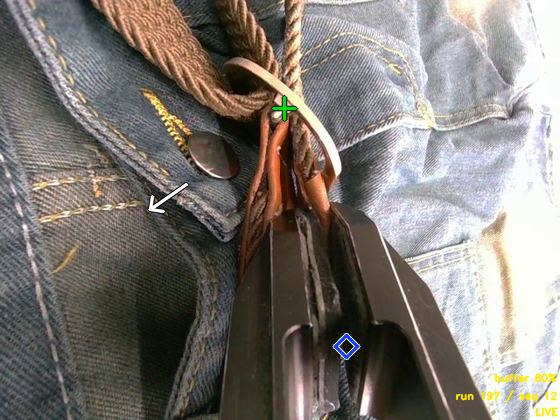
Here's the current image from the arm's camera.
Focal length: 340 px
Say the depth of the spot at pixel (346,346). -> 6.6 cm
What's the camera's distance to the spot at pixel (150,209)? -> 8.7 cm
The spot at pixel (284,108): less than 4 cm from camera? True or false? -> False
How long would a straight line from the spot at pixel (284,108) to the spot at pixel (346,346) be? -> 5.6 cm
